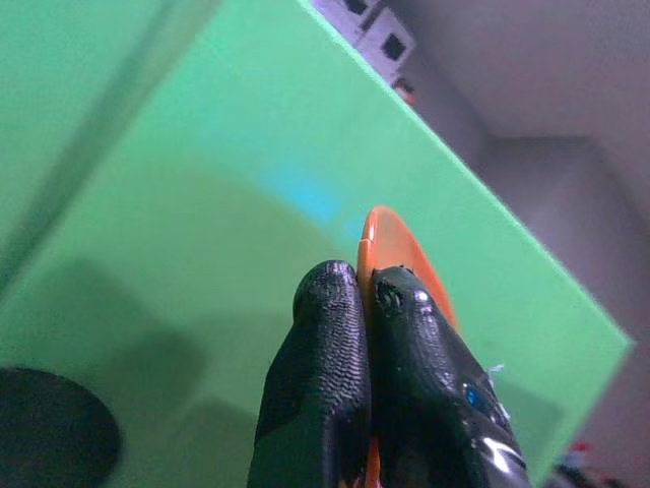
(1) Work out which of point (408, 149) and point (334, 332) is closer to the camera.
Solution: point (334, 332)
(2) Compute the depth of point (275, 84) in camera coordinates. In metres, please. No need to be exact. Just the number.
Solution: 0.29
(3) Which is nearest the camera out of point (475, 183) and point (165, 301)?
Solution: point (165, 301)
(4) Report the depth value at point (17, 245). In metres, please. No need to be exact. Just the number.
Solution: 0.27
